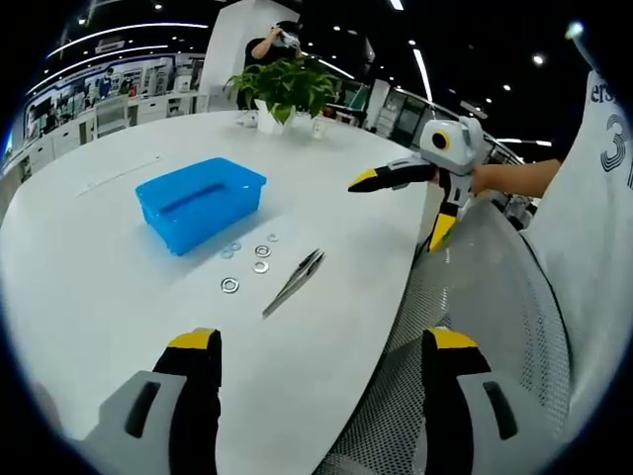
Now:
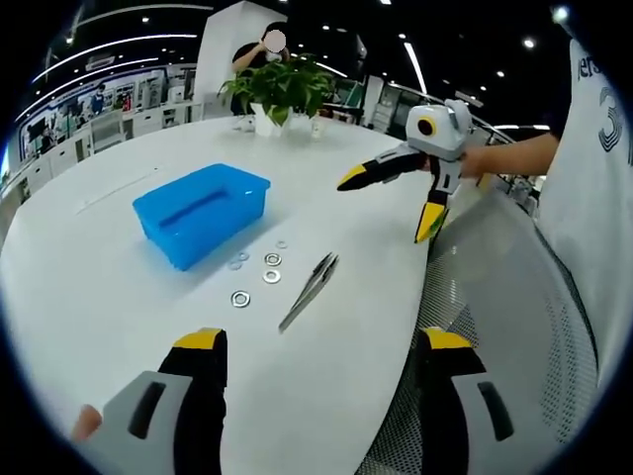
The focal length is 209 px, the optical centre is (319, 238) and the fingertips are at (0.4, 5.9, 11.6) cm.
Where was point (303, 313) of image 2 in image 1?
[286, 303]
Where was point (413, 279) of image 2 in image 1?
[399, 282]
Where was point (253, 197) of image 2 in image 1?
[250, 192]
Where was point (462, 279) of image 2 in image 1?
[453, 286]
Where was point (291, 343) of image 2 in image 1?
[273, 330]
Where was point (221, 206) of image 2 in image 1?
[218, 198]
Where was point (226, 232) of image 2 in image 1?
[221, 222]
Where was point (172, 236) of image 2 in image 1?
[171, 222]
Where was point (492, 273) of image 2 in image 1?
[479, 282]
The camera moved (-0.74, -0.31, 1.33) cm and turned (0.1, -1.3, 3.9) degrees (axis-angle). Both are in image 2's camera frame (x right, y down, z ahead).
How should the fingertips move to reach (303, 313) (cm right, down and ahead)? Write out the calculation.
In image 1: (286, 303)
Lens distortion: small
With the camera's turn undone = (286, 303) rotated by (-0.1, 1.3, -3.9) degrees = (295, 305)
Parallax in x = 295 - 303 = -8 px, too small to triangulate
Depth by eye: about 19.2 cm
Right of the camera: about -1.6 cm
Down from the camera: about 7.3 cm
Offset = (right, down, depth) - fingertips = (-1.6, 7.3, 19.2) - (0.4, 5.9, 11.6) = (-2.0, 1.4, 7.6) cm
Between the fingers? no
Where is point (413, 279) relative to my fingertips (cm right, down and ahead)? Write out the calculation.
In image 1: (399, 282)
Lens distortion: small
With the camera's turn undone = (399, 282) rotated by (-0.1, 1.3, -3.9) degrees = (407, 277)
Parallax in x = 407 - 413 = -6 px, too small to triangulate
Depth by eye: about 25.9 cm
Right of the camera: about 12.8 cm
Down from the camera: about 5.6 cm
Offset = (right, down, depth) - fingertips = (12.8, 5.6, 25.9) - (0.4, 5.9, 11.6) = (12.4, -0.3, 14.3) cm
Between the fingers? no
